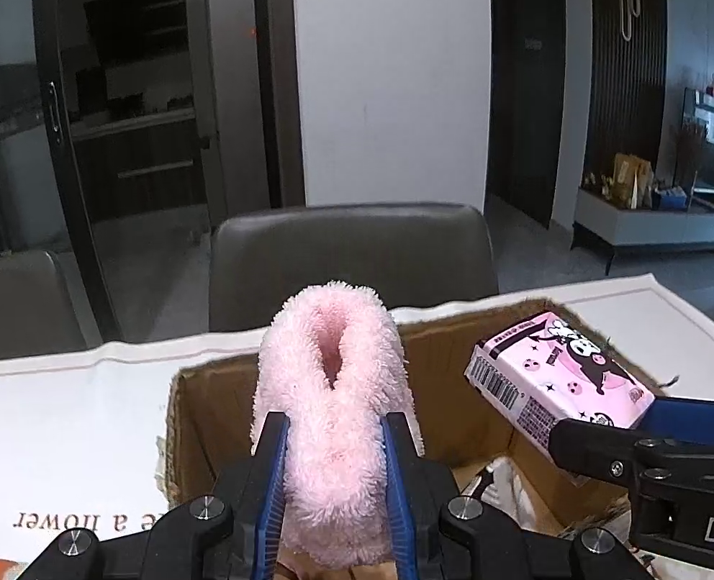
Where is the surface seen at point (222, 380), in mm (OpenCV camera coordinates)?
(-68, 46, 216)

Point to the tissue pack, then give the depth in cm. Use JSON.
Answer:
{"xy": [556, 393], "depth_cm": 14.9}

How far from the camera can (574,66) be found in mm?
2134

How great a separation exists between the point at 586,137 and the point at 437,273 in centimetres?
221.2

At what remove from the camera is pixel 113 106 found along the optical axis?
278.6 cm

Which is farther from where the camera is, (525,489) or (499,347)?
(525,489)

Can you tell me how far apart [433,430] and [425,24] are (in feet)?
3.89

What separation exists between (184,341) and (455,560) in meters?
0.47

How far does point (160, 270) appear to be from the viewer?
7.405 ft

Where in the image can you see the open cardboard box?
(196, 436)

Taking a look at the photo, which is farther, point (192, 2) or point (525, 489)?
point (192, 2)

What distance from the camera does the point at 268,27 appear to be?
1.03 m

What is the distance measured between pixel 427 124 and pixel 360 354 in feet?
4.09

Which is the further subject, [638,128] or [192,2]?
[638,128]

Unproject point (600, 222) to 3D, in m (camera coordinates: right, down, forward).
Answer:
(1.342, -0.383, 2.161)

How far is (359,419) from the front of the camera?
11.1 cm

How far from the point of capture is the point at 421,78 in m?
1.17

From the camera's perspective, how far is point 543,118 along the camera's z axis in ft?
8.51

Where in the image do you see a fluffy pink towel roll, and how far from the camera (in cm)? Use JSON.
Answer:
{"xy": [333, 400], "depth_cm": 11.7}

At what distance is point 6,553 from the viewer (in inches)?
8.73
